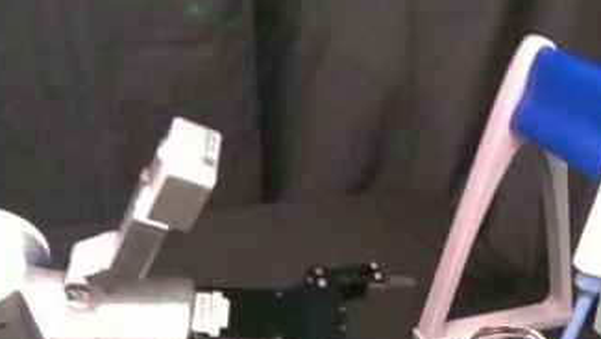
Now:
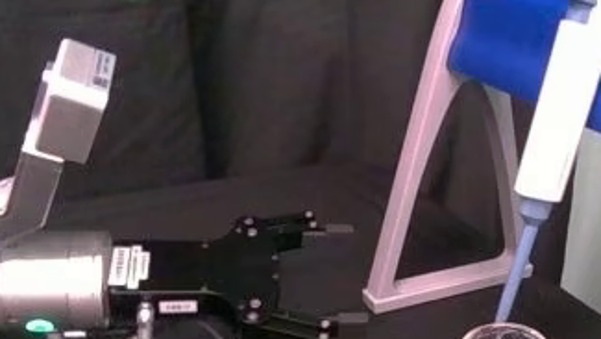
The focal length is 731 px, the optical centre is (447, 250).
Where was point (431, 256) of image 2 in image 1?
[478, 296]
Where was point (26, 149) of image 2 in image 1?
[137, 216]
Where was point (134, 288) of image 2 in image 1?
[215, 335]
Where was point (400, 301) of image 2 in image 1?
out of view
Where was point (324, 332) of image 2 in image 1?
out of view
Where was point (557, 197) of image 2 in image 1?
out of view
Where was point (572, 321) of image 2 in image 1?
out of view
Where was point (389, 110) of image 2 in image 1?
[441, 144]
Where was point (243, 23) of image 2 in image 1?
[308, 57]
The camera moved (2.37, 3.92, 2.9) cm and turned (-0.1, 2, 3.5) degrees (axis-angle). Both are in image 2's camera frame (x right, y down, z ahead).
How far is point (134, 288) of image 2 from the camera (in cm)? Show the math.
In image 1: (215, 335)
Lens distortion: small
Corrected for the turn = (215, 335) rotated by (0.1, -2, -3.5) degrees = (192, 350)
Parallax in y = 350 − 288 = 62 px
Pixels from centre = 350 − 250 = 100 px
Depth = (focal length × move down − pixels from centre × move ahead) / parallax = (731 × 3.92 − 100 × 2.9) / 62 = (2865.52 − 290) / 62 = 2575.52 / 62 = 41.5 cm
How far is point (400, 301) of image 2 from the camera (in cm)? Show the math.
In image 1: out of view, so can't triangulate
Estimated depth ≈ 62.5 cm
